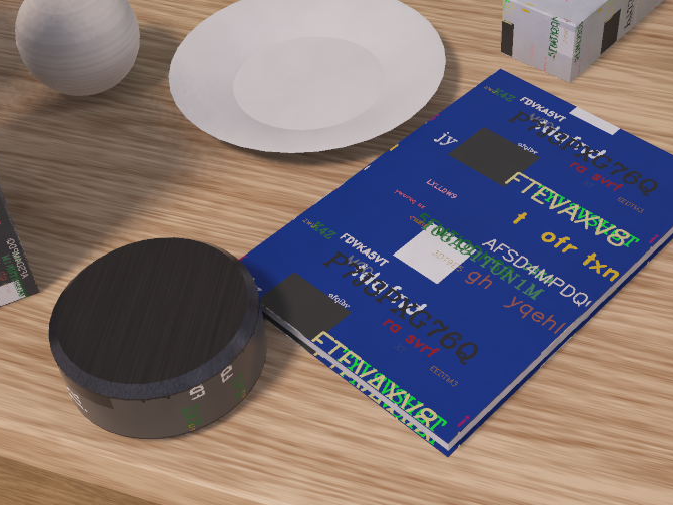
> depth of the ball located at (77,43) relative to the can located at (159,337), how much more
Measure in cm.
12.3cm.
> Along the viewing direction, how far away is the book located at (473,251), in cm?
47.0cm.
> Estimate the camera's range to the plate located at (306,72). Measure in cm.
58.0cm.
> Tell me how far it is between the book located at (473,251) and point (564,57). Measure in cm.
14.5cm.
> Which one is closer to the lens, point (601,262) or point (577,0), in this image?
Point (601,262).
